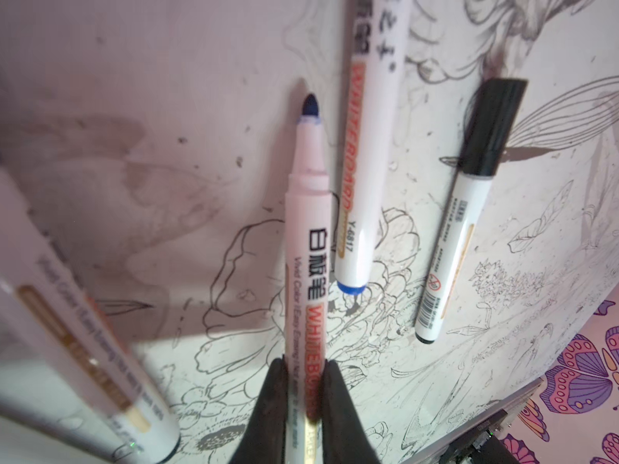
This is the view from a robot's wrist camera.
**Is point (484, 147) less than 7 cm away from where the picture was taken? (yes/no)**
no

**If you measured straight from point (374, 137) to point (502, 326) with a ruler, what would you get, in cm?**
Around 29.7 cm.

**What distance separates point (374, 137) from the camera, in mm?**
I'd say 73 mm.

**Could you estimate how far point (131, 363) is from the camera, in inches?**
Roughly 3.0 in from the viewpoint.

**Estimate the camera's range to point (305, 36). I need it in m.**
Somewhere near 0.065 m.

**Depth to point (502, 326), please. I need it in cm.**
I'd estimate 27.7 cm.

